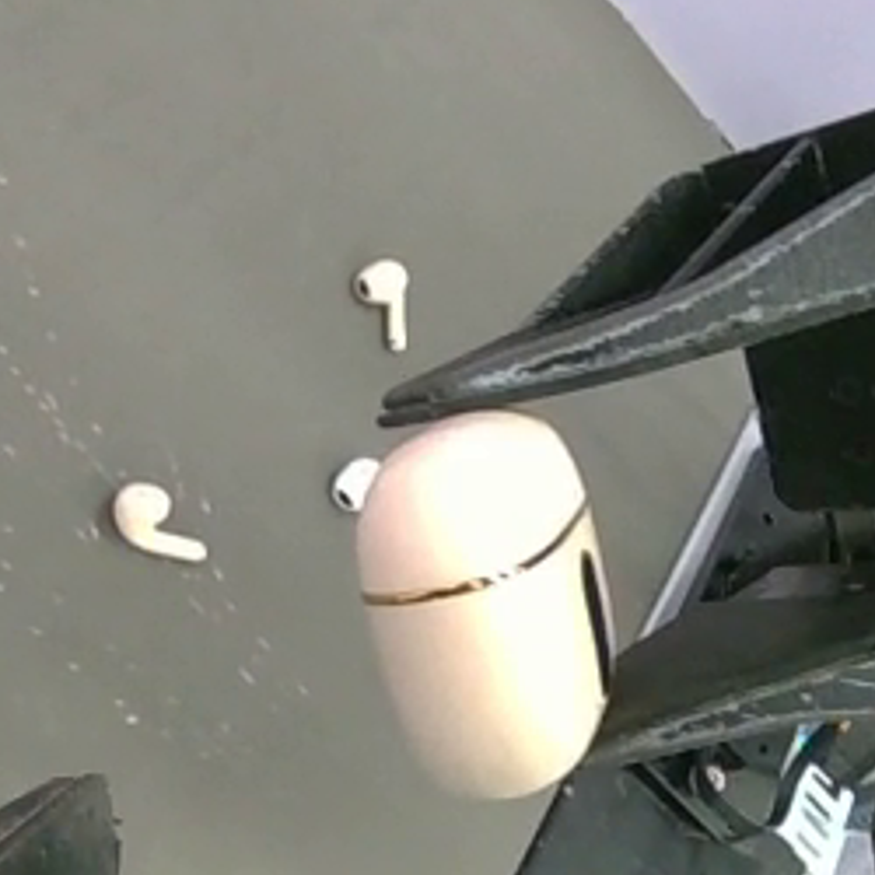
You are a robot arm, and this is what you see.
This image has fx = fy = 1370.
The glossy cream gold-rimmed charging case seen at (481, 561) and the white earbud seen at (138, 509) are 10.9 inches apart.
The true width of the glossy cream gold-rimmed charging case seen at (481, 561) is 1.1 inches.
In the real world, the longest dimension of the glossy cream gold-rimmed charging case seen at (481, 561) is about 1.7 inches.
